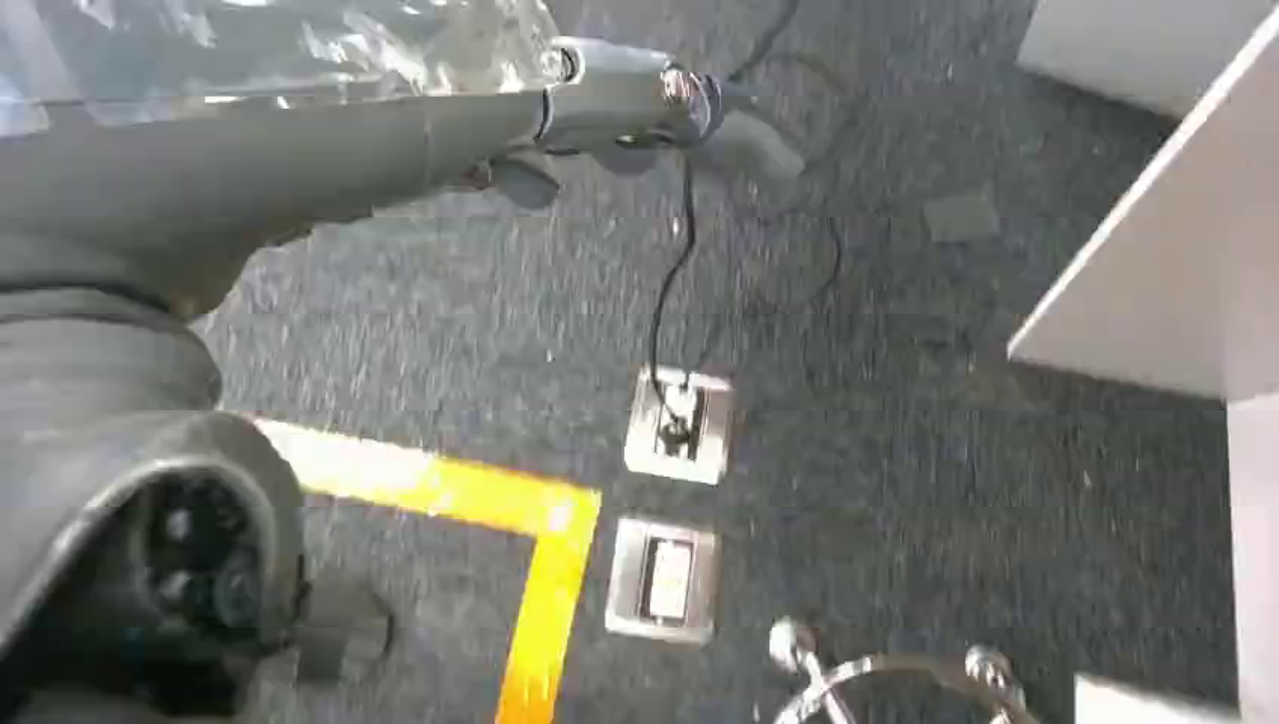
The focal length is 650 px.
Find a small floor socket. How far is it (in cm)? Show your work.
Pixel: (690, 459)
Opposite edges: (672, 476), (690, 372)
Span in the image = √((690 - 672)² + (476 - 372)²) = 106 px
Real span ≈ 13.6 cm
Distance = focal length × real span / span in the image = 650 × 13.6 / 106 = 83.4 cm
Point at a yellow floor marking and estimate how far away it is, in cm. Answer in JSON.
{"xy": [370, 471], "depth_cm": 74.8}
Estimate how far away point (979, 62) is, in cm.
102.9
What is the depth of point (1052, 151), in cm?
102.9
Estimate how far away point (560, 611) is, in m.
0.771
